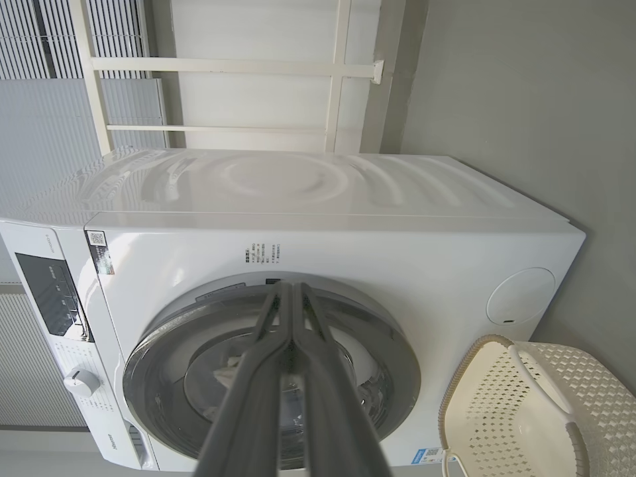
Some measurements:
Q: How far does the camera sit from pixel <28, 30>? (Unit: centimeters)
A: 82.9 cm.
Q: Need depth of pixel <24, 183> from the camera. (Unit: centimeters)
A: 99.7 cm.
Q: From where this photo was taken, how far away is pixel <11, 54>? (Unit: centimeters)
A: 84.6 cm.
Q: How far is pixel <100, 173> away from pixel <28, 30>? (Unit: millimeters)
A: 803 mm.
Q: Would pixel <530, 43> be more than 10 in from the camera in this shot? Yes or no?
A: Yes.
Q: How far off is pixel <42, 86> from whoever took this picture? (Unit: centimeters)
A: 89.2 cm.
